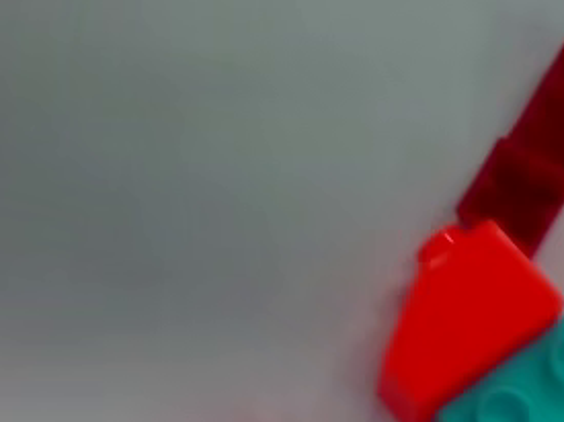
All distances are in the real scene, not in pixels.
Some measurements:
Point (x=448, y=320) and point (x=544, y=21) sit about 7.1 cm from each other.
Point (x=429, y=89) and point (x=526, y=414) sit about 6.7 cm from each other.
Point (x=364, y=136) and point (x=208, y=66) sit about 3.3 cm from each other.
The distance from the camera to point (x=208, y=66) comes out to 24.0 cm.
